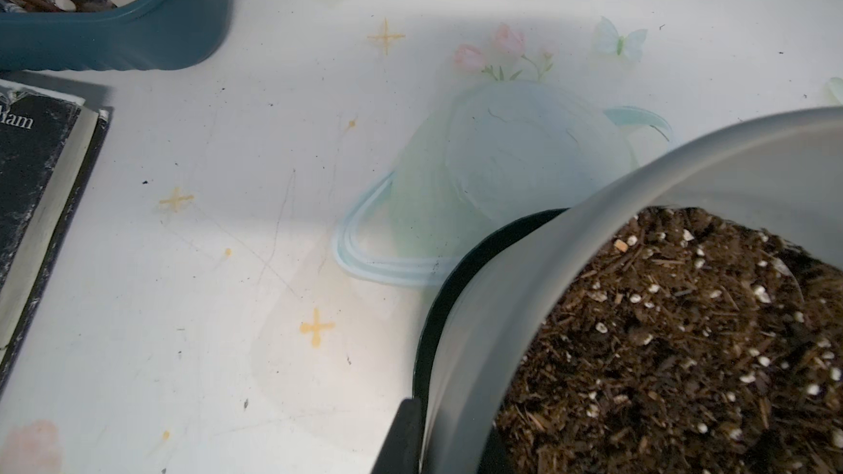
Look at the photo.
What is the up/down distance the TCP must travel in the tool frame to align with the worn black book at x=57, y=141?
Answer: Up 35 mm.
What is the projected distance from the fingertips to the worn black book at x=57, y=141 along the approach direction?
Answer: 153 mm.
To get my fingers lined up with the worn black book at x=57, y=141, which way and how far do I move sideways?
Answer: Left 255 mm.
